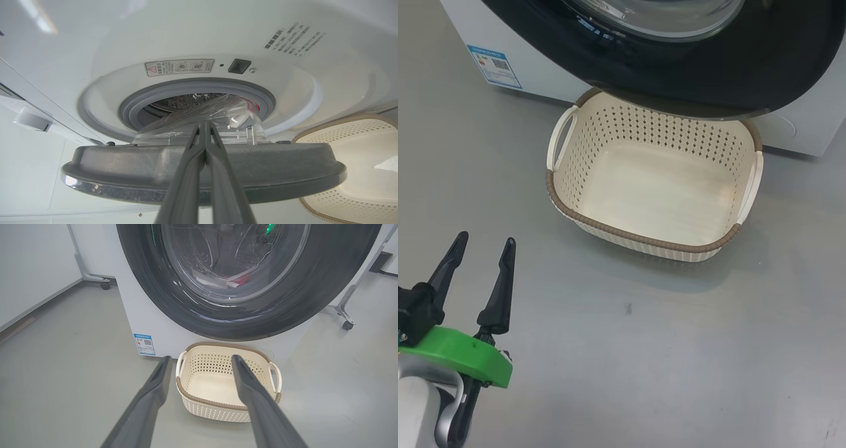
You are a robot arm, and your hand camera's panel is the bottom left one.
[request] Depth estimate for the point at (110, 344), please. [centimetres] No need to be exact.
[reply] Maybe 70 centimetres.
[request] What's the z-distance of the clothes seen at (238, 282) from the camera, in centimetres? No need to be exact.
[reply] Around 43 centimetres.
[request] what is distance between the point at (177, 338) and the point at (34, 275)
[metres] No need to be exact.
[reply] About 0.92 metres.
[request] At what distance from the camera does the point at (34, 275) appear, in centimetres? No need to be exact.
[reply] Close to 76 centimetres.
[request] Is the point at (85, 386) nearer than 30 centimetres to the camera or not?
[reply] no
